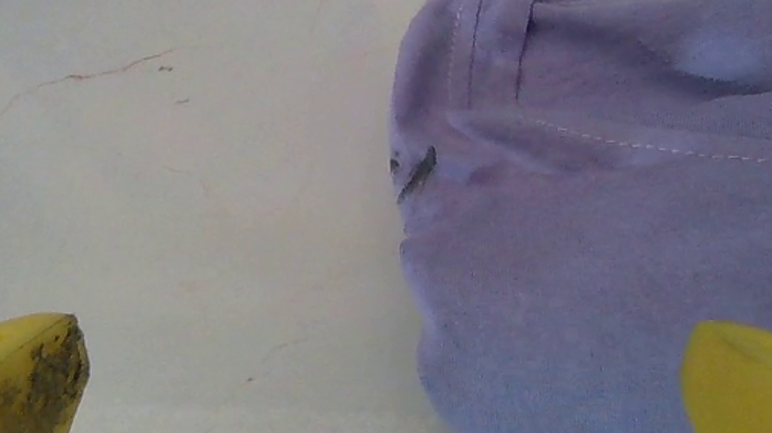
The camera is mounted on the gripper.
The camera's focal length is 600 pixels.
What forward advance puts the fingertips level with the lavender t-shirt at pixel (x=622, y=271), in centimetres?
Approximately 2.9 centimetres.
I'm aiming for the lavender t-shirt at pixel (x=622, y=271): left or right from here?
right
